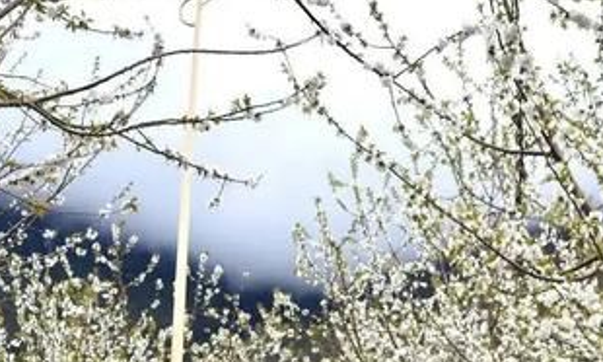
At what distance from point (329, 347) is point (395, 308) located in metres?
2.60

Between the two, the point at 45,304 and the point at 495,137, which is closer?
the point at 495,137

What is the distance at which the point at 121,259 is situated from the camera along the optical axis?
656 inches

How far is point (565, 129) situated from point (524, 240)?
1.37 m

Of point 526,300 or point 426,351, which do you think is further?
point 426,351

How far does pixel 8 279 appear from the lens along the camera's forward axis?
17856mm

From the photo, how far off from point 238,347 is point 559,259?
13.5 metres

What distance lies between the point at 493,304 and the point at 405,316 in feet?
7.84

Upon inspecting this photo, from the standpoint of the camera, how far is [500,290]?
9.82 meters

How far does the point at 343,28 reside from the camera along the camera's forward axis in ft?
14.1

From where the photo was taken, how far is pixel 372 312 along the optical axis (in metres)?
14.5

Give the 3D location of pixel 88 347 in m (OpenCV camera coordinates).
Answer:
(-3.42, 2.70, 16.32)

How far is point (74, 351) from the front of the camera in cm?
1539

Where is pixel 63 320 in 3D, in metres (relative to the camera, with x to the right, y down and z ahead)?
(-3.86, 2.28, 16.54)

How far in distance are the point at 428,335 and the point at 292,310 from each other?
4.22 meters

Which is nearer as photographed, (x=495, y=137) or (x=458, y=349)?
(x=495, y=137)

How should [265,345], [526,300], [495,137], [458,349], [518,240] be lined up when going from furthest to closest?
1. [265,345]
2. [458,349]
3. [495,137]
4. [526,300]
5. [518,240]

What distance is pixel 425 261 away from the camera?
1427 cm

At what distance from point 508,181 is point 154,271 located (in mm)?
11520

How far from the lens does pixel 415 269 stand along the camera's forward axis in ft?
47.7

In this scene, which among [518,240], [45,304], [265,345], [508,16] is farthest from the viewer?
[265,345]

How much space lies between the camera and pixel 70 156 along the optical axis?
561 centimetres

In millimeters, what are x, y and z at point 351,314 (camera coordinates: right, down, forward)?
(733, 1971, 14567)
